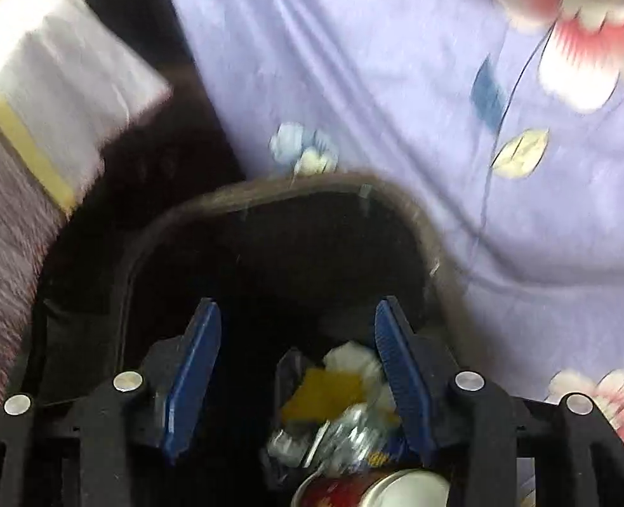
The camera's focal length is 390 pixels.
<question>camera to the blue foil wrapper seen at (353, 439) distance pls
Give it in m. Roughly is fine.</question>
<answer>That's 0.32m.</answer>
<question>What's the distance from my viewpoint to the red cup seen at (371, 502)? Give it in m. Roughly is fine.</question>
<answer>Roughly 0.21m from the viewpoint.</answer>
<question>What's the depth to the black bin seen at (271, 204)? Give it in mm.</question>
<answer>273mm from the camera.</answer>
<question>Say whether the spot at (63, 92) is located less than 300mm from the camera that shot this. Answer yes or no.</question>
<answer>Yes</answer>
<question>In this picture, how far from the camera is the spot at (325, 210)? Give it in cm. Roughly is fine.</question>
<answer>28cm, roughly.</answer>
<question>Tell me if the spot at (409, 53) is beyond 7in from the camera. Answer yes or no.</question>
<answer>Yes</answer>
